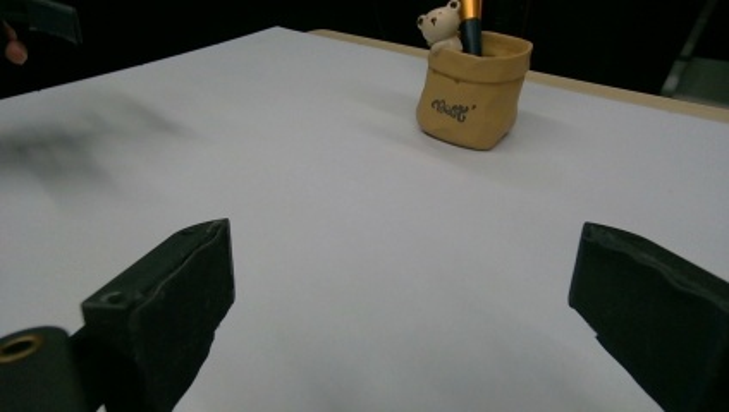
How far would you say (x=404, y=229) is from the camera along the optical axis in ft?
0.786

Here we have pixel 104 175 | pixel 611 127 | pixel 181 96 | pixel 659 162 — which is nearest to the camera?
pixel 659 162

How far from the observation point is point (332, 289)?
0.671 ft

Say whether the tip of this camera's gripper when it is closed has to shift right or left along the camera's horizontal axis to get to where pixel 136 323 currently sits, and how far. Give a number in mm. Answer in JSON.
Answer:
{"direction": "left", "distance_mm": 42}

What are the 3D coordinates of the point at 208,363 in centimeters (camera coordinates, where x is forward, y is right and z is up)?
(17.3, -7.2, -7.3)

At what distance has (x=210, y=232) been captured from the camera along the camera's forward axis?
0.079 metres

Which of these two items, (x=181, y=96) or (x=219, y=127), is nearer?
(x=219, y=127)

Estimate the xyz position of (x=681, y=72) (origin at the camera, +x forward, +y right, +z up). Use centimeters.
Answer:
(125.0, 107.0, 44.8)

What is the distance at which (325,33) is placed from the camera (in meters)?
0.701

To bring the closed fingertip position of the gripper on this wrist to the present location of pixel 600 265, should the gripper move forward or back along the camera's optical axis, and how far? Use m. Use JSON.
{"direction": "back", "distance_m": 0.031}

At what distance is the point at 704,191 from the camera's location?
253mm

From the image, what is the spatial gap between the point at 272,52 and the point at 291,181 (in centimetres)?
34.7

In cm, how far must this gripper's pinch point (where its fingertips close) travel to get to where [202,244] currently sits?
5.6

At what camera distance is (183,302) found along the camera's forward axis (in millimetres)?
67

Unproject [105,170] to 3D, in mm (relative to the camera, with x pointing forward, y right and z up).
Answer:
(312, -217, 29)

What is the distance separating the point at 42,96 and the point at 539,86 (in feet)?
1.922

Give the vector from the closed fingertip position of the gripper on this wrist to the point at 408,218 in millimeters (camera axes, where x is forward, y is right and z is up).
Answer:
(134, 20, -2)

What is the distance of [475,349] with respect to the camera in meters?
0.172

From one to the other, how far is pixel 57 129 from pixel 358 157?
0.318 m

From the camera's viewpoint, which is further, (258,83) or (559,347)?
(258,83)

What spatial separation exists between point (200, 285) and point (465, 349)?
0.450 feet

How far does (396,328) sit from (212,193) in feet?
0.580

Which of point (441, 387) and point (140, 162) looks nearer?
point (441, 387)

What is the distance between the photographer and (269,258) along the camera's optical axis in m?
0.225

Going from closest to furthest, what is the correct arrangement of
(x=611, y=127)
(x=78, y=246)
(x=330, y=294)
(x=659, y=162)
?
(x=330, y=294), (x=78, y=246), (x=659, y=162), (x=611, y=127)

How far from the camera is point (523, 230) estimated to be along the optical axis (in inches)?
9.13

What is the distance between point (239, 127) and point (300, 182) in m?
0.121
